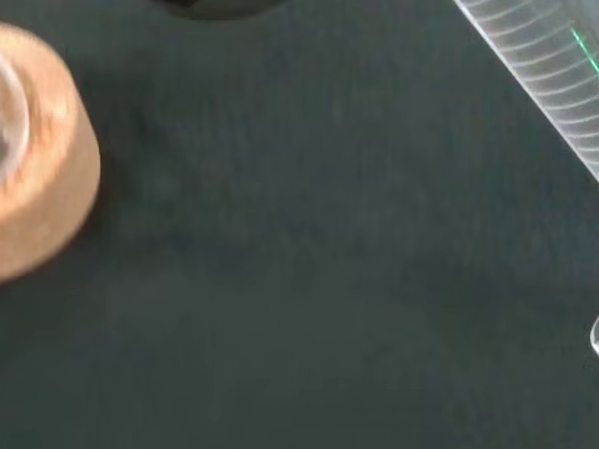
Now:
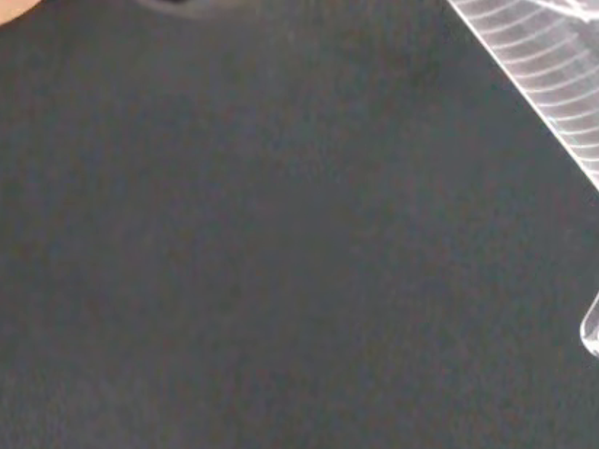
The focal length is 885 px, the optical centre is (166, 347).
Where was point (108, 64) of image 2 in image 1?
[119, 289]
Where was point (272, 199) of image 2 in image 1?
[282, 392]
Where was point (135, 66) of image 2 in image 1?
[144, 287]
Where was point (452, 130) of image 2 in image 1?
[463, 309]
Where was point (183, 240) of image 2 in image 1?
[195, 439]
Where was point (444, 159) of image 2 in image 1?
[458, 337]
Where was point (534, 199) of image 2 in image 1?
[567, 368]
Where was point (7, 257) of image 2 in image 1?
out of view
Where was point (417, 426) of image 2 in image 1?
out of view
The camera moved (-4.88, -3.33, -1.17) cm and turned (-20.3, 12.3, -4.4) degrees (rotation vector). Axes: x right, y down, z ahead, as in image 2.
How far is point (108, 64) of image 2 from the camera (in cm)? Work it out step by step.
In image 1: (119, 289)
Lens distortion: small
Without the rotation = (119, 289) rotated by (20.3, -12.3, 4.4) degrees = (-74, -70)
Shift in x = -74 - 108 = -182 px
Pixels from centre = -74 - 166 = -240 px
Depth = (focal length * move right - pixels from centre * move ahead) / shift = (885 * (-4.88) - (-240) * (-1.17)) / (-182) = (-4318.8 - 280.8) / (-182) = -4599.6 / (-182) = 25.3 cm
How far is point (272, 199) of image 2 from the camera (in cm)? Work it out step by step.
In image 1: (282, 392)
Lens distortion: small
Without the rotation = (282, 392) rotated by (20.3, -12.3, 4.4) degrees = (99, 71)
Shift in x = 99 - 272 = -173 px
Pixels from centre = 99 - 166 = -67 px
Depth = (focal length * move right - pixels from centre * move ahead) / shift = (885 * (-4.88) - (-67) * (-1.17)) / (-173) = (-4318.8 - 78.39) / (-173) = -4397.19 / (-173) = 25.4 cm
